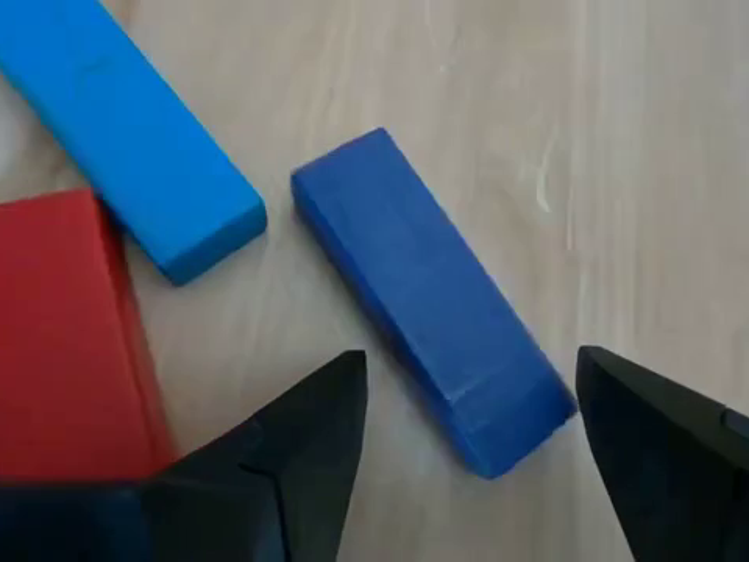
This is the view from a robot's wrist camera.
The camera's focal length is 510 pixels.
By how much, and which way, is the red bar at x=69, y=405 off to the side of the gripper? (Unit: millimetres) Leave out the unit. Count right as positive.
-69

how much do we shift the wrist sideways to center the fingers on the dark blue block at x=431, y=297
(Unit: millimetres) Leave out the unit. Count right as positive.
-8

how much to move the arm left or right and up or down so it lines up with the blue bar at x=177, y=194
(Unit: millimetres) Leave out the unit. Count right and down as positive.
[-57, -37]

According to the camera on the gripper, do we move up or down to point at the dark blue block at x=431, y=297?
up

